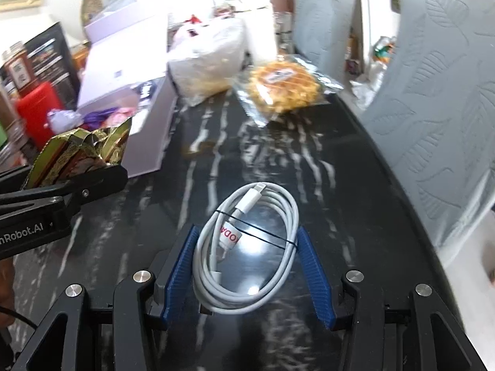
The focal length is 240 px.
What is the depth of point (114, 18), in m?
0.462
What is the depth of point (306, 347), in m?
0.121
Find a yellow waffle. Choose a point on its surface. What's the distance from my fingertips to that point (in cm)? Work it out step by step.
Where the fingertips would meet: at (250, 231), depth ≈ 12.9 cm
Yellow waffle: at (280, 87), depth ≈ 28.9 cm
Ahead = object depth - fingertip depth = 28.9 - 12.9 = 16.0 cm
Right of the fingertips ≈ 3.9 cm
Down from the fingertips ≈ -13.3 cm
Straight-line distance = √(ahead² + right² + down²) = √(16.0² + 3.9² + (-13.3)²) = 21.2 cm
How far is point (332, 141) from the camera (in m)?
0.267
